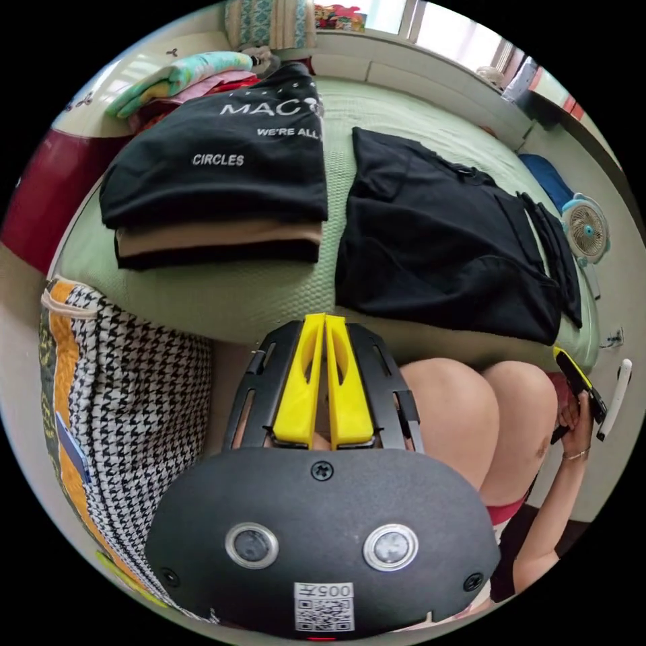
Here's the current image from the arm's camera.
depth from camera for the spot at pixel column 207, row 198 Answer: 154 millimeters
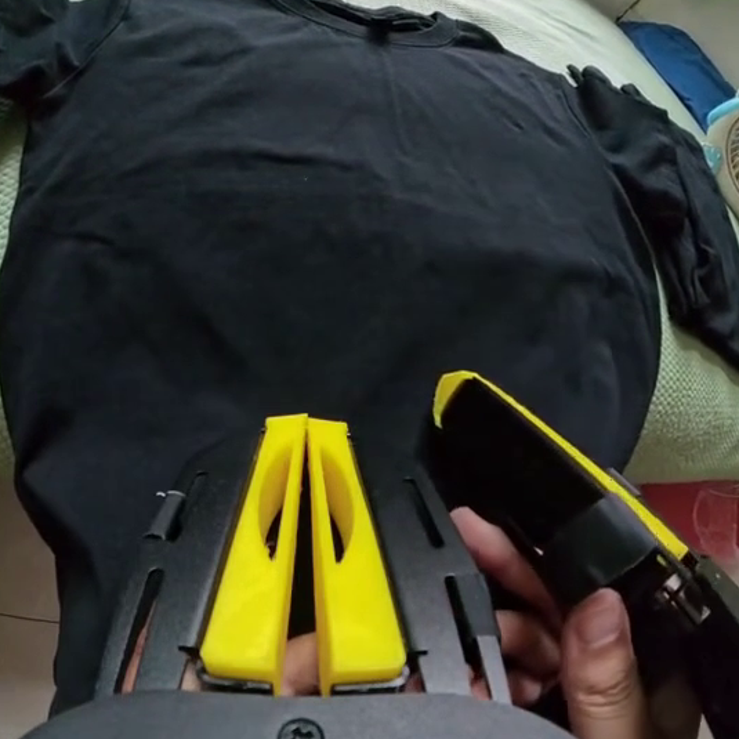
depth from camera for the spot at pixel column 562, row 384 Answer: 277 millimeters
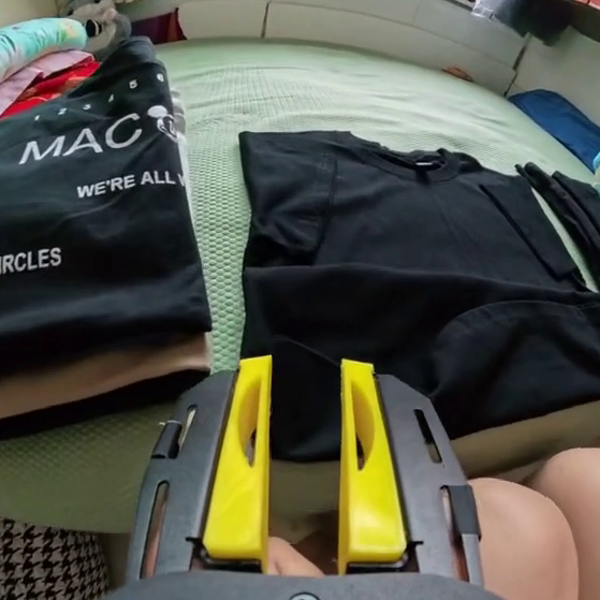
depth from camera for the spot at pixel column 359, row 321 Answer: 297 millimeters
